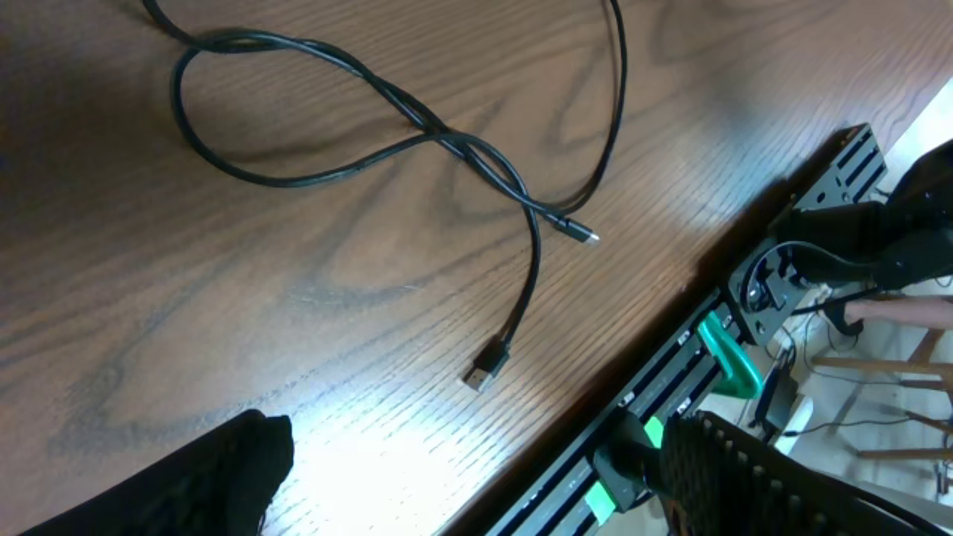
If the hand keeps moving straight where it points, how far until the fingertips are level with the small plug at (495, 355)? about 18.0cm
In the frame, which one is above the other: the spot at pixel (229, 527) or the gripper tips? the gripper tips
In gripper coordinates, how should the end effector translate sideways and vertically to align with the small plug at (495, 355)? 1.0cm right, 11.2cm down
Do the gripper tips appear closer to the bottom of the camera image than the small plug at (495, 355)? yes
